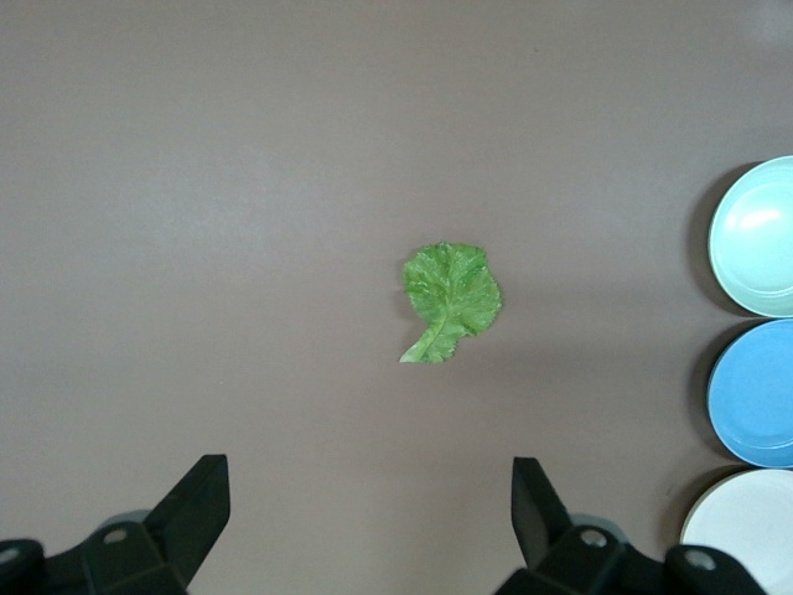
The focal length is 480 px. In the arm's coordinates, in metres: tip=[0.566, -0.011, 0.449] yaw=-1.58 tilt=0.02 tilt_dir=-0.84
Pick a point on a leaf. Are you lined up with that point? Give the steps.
Leaf: at (452, 291)
Going straight down, the gripper lands at: (389, 324)
Gap right in the image ~ 0.081 m
Gap up in the image ~ 0.041 m
Image right, in the arm's axes = (cos(yaw), sin(yaw)) = (cos(-1.58), sin(-1.58)) = (-0.009, -1.000)
Image up, in the arm's axes = (-sin(yaw), cos(yaw)) = (1.000, -0.009)
Move = gap right * image right + gap up * image up = 0.081 * (-0.009, -1.000) + 0.041 * (1.000, -0.009) = (0.040, -0.081) m
Target = tip + move = (0.566, -0.011) + (0.040, -0.081) = (0.606, -0.092) m
Distance to move = sqrt(0.040**2 + (-0.081)**2) = 0.090 m
Lined up (within 0.02 m)? 0.090 >= 0.02, so no
